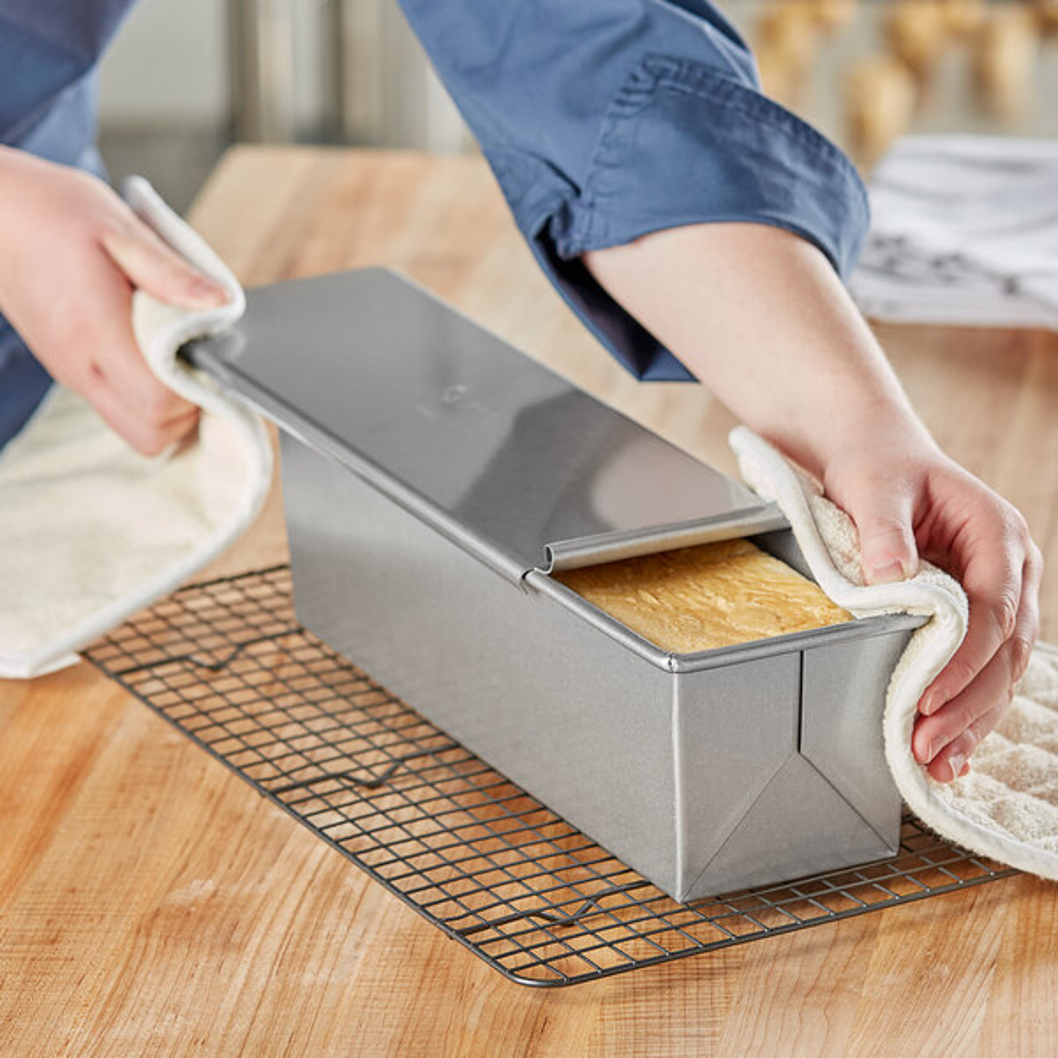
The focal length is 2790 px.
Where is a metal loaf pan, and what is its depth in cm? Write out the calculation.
Location: (519, 646)
Endpoints: (249, 312), (857, 863)
Apparent size = √((857 − 249)² + (863 − 312)²) = 821 px
Real size ≈ 31.4 cm
Depth = focal length × real size / apparent size = 2790 × 31.4 / 821 = 106.7 cm
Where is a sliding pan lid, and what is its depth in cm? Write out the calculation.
Location: (464, 424)
Endpoints: (205, 339), (776, 524)
Apparent size = √((776 − 205)² + (524 − 339)²) = 600 px
Real size ≈ 24.5 cm
Depth = focal length × real size / apparent size = 2790 × 24.5 / 600 = 113.9 cm
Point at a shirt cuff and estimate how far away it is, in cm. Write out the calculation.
Location: (685, 184)
Endpoints: (529, 240), (829, 141)
Apparent size = √((829 − 529)² + (240 − 141)²) = 316 px
Real size ≈ 13.7 cm
Depth = focal length × real size / apparent size = 2790 × 13.7 / 316 = 121.0 cm
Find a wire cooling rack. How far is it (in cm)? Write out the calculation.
Location: (455, 799)
Endpoints: (96, 644), (998, 877)
Apparent size = √((998 − 96)² + (877 − 644)²) = 932 px
Real size ≈ 36.1 cm
Depth = focal length × real size / apparent size = 2790 × 36.1 / 932 = 108.1 cm
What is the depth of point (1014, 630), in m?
1.04
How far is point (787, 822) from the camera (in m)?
1.01
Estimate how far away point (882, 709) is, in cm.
100.1
